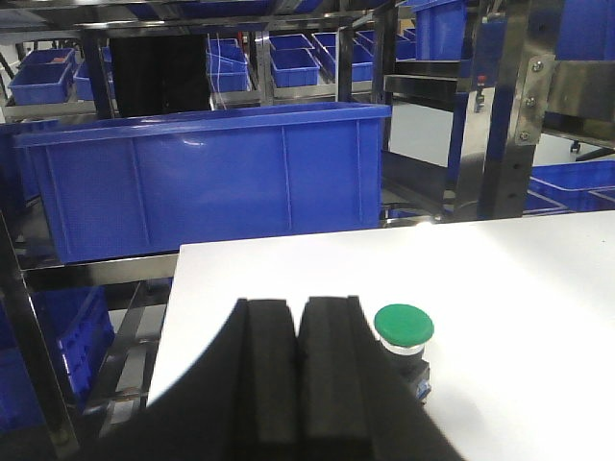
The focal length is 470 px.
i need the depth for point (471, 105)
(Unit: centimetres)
62.6cm
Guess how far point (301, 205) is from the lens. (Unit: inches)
24.9in
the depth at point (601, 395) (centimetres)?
32.9cm
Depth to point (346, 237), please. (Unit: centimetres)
54.7cm
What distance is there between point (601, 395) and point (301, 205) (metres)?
0.390m
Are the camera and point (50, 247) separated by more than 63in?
no
